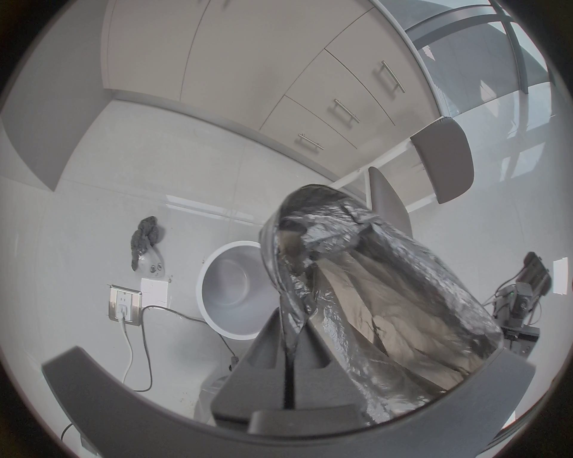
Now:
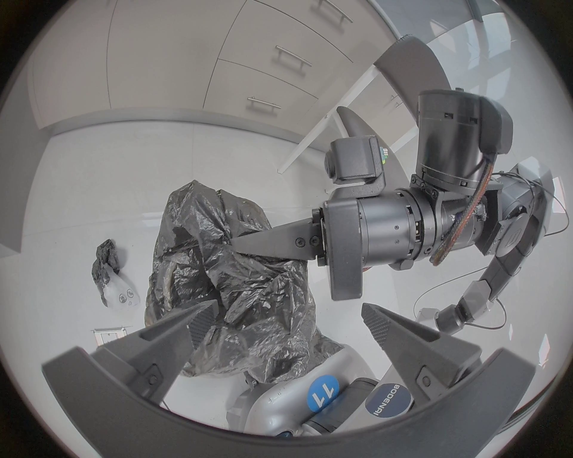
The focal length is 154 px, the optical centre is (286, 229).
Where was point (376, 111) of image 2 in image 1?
[404, 169]
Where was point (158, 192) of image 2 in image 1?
[205, 191]
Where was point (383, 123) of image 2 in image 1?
[408, 180]
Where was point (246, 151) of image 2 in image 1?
[284, 175]
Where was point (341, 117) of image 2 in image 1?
[370, 174]
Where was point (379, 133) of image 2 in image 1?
[403, 187]
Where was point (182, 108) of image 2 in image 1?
[242, 124]
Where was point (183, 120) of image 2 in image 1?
[239, 133]
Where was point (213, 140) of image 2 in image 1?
[260, 158]
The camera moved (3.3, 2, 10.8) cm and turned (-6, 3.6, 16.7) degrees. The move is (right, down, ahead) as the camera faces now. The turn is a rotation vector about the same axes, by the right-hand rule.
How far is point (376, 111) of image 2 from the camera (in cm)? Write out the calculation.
Match in image 1: (404, 169)
Lens distortion: too large to triangulate
Estimated depth ~ 65.6 cm
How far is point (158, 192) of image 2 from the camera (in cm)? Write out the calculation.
Match in image 1: (205, 191)
Lens distortion: too large to triangulate
Estimated depth ~ 42.1 cm
